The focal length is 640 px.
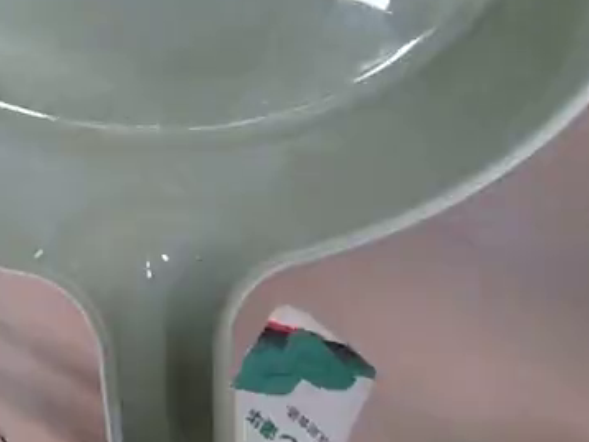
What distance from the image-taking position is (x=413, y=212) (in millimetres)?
139

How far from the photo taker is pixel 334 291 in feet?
1.94

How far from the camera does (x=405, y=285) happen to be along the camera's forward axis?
554mm

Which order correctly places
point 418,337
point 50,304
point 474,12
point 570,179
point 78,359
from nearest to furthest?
point 474,12
point 570,179
point 418,337
point 50,304
point 78,359

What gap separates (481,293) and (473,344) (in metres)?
0.07

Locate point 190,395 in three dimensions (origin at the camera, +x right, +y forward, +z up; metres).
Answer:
(-0.022, 0.133, -0.037)

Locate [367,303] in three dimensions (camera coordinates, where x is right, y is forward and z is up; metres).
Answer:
(0.065, 0.586, -0.075)

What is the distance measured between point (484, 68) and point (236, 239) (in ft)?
0.23

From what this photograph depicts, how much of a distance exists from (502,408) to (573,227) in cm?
23.8

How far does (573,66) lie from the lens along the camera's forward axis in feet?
0.45

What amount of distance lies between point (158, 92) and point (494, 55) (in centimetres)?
8.7

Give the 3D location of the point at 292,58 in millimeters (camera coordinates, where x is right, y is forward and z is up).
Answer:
(-1, 179, 44)

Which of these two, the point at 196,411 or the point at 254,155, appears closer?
the point at 196,411

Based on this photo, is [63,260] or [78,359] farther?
[78,359]

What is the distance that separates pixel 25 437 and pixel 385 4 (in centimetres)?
133.4

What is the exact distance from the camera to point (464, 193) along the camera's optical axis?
0.14 metres

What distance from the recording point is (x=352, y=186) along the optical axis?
15.2cm

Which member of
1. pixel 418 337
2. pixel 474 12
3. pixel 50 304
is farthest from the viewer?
pixel 50 304

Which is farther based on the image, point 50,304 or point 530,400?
point 50,304

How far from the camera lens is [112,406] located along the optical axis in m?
0.13

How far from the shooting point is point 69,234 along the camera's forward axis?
0.15 m

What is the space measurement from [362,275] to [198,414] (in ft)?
1.43

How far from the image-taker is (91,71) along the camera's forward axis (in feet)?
0.58
